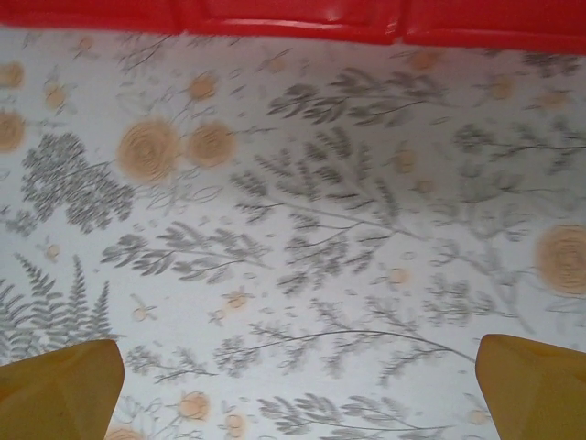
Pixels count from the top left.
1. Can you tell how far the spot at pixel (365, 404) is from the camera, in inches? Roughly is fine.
Looks like 8 in.
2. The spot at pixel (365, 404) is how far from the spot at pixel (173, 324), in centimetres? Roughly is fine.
Looks like 13 cm.
